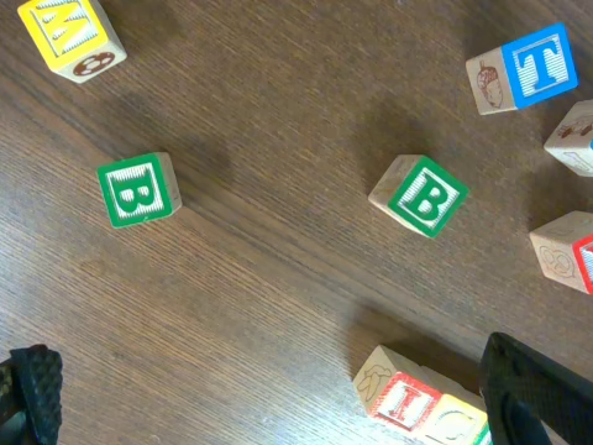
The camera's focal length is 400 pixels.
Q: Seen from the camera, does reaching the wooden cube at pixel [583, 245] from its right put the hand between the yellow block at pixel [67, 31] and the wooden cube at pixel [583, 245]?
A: no
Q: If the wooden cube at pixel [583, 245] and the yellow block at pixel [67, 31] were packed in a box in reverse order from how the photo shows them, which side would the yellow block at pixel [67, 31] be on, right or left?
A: right
